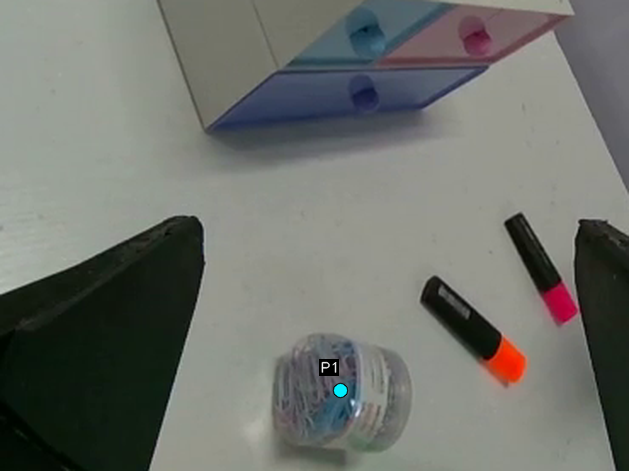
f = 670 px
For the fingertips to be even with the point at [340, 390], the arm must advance 1.8 inches.
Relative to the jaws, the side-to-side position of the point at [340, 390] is 1.2 inches left.
